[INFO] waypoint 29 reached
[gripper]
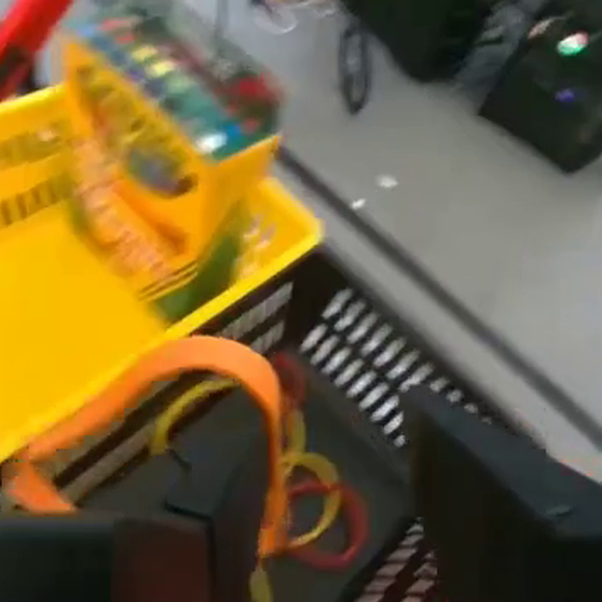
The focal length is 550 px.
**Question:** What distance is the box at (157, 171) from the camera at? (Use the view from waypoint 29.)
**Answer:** Approximately 177mm.

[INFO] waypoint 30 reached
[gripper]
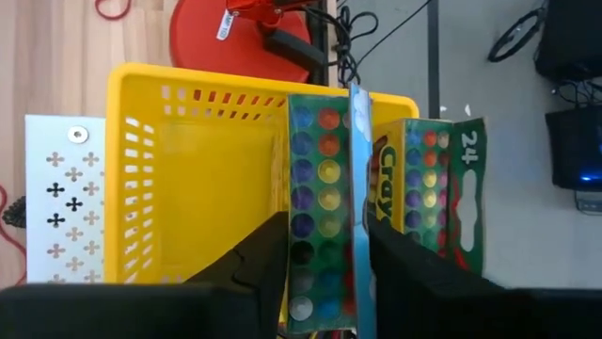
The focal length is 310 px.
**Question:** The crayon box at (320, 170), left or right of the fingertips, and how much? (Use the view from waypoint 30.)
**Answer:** 4mm to the left.

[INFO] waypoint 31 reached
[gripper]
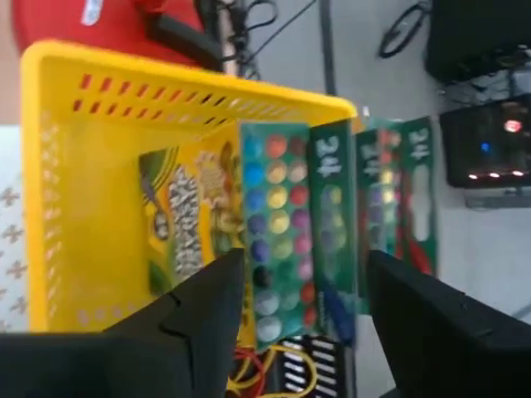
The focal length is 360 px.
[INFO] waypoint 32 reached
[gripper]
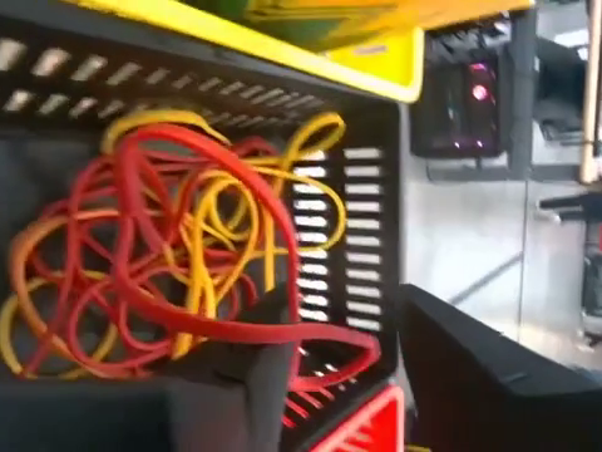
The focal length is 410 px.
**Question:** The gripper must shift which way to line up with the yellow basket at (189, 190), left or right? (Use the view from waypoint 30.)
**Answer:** Left.

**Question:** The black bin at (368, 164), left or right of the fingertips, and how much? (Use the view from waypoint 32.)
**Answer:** 10mm to the right.

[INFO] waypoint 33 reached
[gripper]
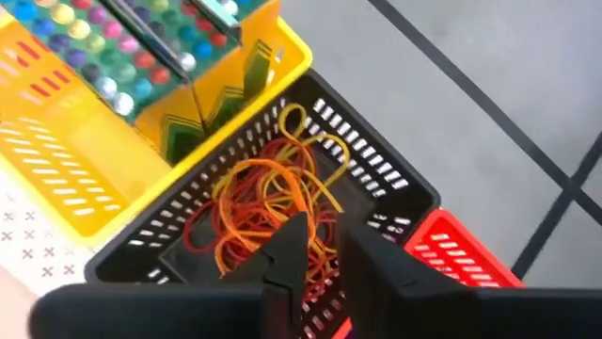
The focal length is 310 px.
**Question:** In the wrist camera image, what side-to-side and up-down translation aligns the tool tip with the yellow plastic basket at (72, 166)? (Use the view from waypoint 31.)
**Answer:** 106mm to the left, 12mm up.

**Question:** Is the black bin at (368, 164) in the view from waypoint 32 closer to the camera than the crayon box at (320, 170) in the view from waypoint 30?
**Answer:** No.

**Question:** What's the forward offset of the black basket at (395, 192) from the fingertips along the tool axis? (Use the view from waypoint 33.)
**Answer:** Approximately 80mm.

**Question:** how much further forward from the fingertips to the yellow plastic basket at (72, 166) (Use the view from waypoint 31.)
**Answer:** Approximately 65mm.

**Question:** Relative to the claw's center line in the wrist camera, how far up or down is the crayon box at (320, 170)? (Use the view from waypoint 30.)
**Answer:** 23mm up.

